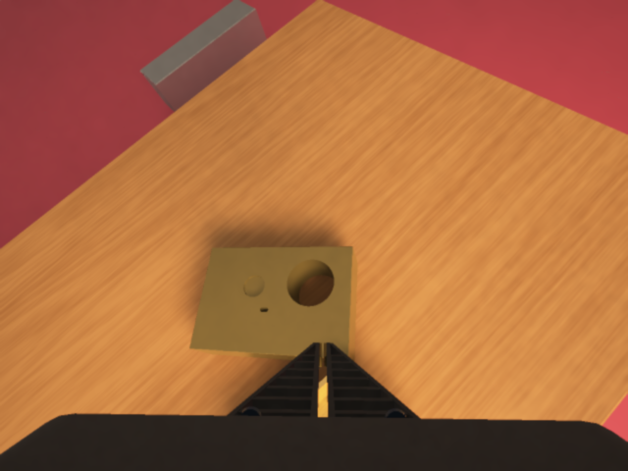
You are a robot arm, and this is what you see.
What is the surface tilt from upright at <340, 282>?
about 90 degrees

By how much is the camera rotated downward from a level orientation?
about 62 degrees

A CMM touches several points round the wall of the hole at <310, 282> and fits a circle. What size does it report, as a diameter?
about 0.050 meters

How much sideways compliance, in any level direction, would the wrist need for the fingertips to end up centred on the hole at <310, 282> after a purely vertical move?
about 0.097 meters

